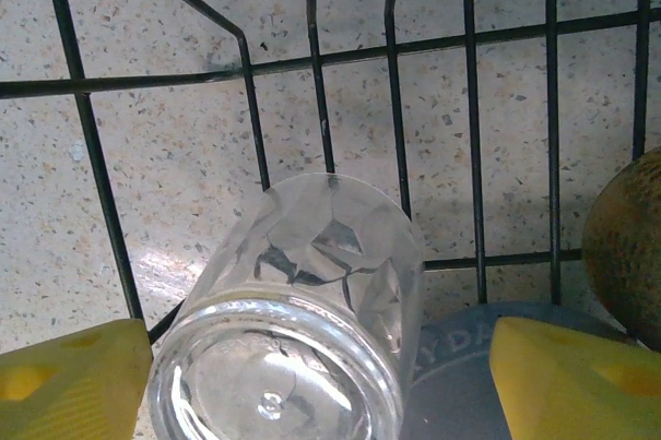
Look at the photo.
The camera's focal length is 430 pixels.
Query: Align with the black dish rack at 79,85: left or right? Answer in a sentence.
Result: The black dish rack at 79,85 is positioned to the gripper's left.
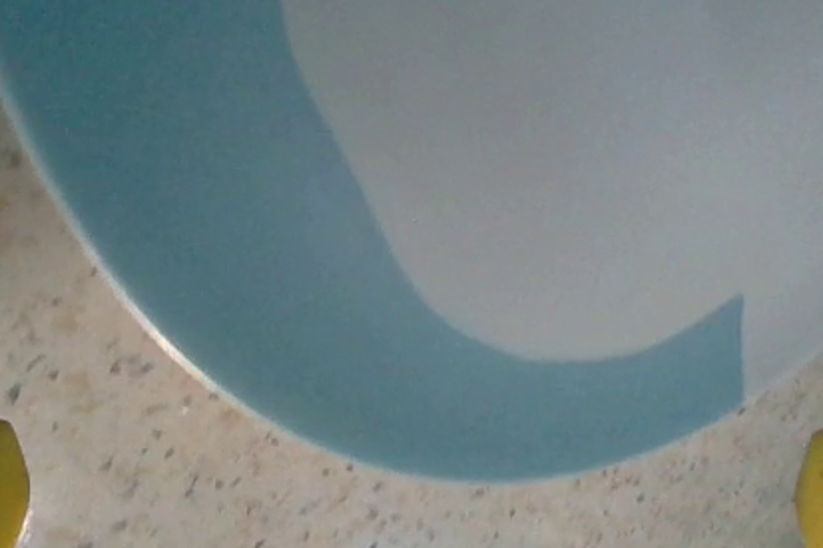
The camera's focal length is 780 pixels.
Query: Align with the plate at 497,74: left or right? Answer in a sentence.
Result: The plate at 497,74 is positioned to the gripper's right.
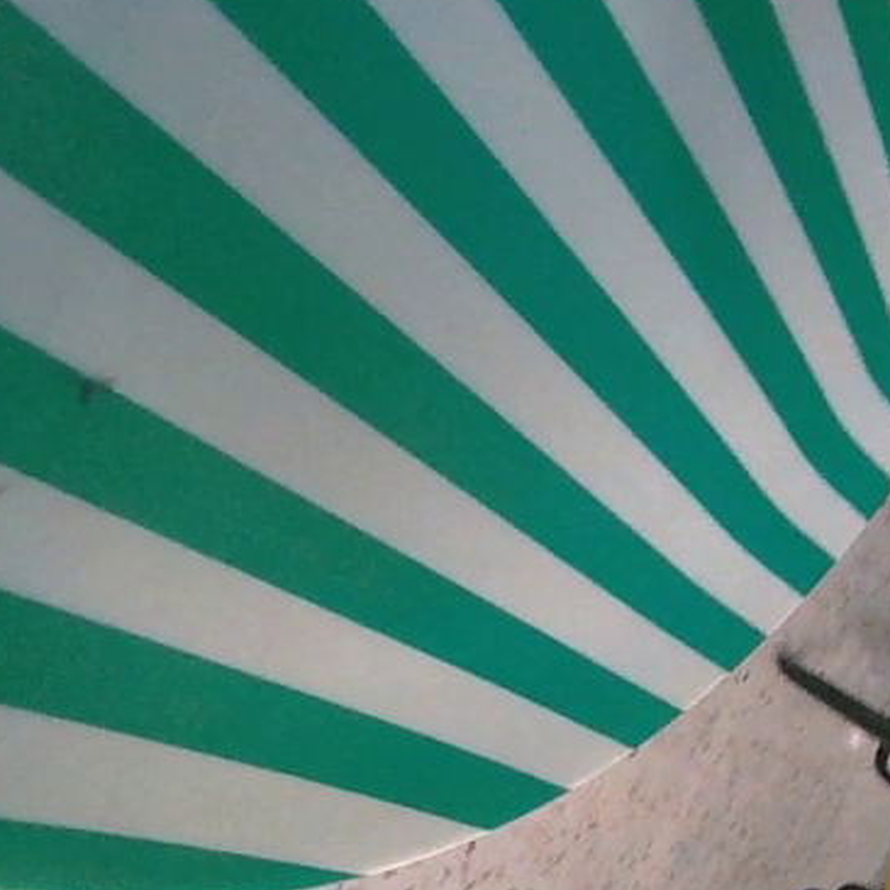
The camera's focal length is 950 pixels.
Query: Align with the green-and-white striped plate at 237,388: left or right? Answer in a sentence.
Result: The green-and-white striped plate at 237,388 is positioned to the gripper's left.
